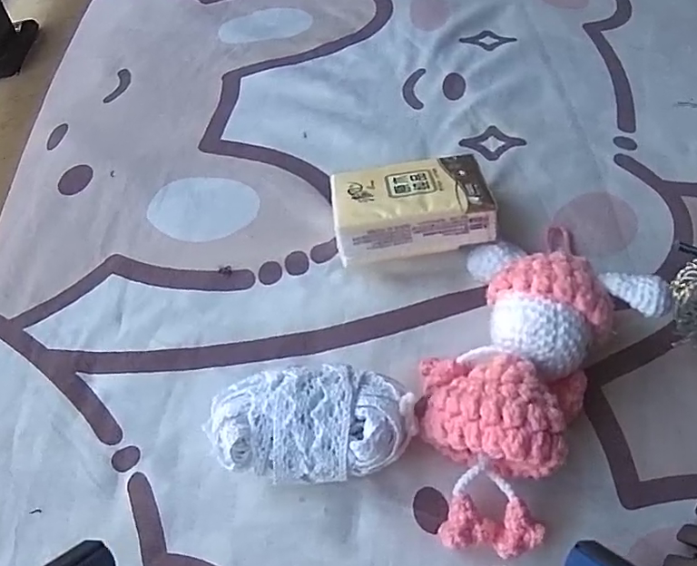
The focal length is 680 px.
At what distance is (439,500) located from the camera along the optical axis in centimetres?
27.4

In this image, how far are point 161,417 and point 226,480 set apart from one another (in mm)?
46

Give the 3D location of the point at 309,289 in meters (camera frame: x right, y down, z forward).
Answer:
(-0.019, 0.003, 0.333)

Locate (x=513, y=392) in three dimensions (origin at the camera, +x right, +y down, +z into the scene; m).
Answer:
(0.063, 0.040, 0.249)

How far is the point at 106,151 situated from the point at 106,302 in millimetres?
114

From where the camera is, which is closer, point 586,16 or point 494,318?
point 494,318

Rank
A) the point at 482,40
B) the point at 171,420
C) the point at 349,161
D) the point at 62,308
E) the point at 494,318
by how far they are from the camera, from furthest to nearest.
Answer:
the point at 482,40
the point at 349,161
the point at 62,308
the point at 171,420
the point at 494,318

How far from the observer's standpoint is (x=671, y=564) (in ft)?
0.791

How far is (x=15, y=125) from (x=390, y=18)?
0.319 metres

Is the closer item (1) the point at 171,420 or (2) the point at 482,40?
(1) the point at 171,420

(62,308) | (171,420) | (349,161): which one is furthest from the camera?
(349,161)

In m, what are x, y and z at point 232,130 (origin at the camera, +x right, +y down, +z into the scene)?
(-0.069, -0.094, 0.401)

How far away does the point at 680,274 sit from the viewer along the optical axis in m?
0.301

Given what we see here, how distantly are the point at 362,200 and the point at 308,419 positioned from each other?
0.371 feet

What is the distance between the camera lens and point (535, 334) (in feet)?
0.876

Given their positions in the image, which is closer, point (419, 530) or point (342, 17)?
point (419, 530)

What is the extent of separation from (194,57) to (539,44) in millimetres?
233

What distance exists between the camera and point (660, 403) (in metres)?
0.289

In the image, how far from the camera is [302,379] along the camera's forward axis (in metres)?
0.267

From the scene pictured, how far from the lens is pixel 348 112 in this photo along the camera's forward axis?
0.400 m

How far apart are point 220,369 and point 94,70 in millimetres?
274

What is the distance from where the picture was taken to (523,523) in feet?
0.814

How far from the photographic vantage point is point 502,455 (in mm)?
242
